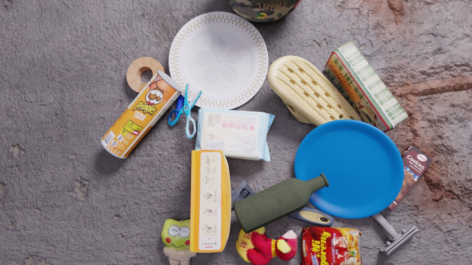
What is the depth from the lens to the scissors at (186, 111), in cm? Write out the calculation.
Edge pixels: (188, 85), (167, 122)
True span parallel to the image plane ≈ 10.0 cm
Apparent span = √((188 - 167)² + (122 - 85)²) = 43 px
Focal length ≈ 340 px
Distance = focal length · true span / apparent span = 340 · 10.0 / 43 = 79.1 cm
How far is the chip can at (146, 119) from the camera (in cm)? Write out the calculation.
Edge pixels: (172, 79), (109, 152)
True span parallel to the image plane ≈ 22.9 cm
Apparent span = √((172 - 109)² + (152 - 79)²) = 96 px
Distance = focal length · true span / apparent span = 340 · 22.9 / 96 = 81.1 cm
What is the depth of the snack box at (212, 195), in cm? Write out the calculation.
Edge pixels: (211, 150), (210, 252)
True span parallel to the image plane ≈ 21.5 cm
Apparent span = √((211 - 210)² + (252 - 150)²) = 102 px
Distance = focal length · true span / apparent span = 340 · 21.5 / 102 = 71.7 cm
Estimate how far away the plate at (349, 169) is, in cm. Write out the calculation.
Edge pixels: (293, 168), (403, 168)
True span parallel to the image plane ≈ 24.0 cm
Apparent span = 403 - 293 = 110 px
Distance = focal length · true span / apparent span = 340 · 24.0 / 110 = 74.2 cm
